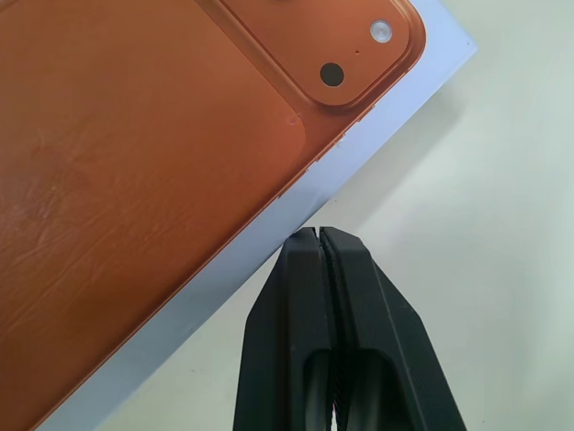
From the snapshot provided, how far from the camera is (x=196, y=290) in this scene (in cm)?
8.8

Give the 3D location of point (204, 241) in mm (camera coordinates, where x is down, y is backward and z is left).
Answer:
(7, -95, 22)

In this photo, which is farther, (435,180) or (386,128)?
(435,180)

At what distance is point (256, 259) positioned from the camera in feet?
0.300

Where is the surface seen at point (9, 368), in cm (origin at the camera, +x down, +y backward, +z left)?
(3.6, -8.4, 6.6)

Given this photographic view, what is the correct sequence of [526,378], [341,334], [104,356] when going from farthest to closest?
[526,378]
[104,356]
[341,334]

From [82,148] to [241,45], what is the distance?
51 millimetres

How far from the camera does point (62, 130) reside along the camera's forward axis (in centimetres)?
9.2

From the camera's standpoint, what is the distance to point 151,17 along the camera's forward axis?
0.322 feet

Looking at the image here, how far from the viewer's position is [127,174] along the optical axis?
93 millimetres

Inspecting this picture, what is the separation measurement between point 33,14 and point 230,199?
72 mm

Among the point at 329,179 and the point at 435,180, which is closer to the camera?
the point at 329,179

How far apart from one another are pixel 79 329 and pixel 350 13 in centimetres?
11.1

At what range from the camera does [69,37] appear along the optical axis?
94mm

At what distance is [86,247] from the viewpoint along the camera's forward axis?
3.54 inches

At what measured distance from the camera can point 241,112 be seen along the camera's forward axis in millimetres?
100

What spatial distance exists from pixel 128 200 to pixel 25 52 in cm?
4.7

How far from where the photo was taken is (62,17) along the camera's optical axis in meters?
0.094

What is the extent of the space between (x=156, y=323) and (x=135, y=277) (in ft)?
0.045

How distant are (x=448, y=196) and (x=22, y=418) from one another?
0.498 feet

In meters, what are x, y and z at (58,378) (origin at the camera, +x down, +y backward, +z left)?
(0.039, -0.086, 0.055)

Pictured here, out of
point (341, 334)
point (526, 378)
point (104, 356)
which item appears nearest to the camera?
point (341, 334)

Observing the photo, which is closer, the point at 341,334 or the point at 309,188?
the point at 341,334
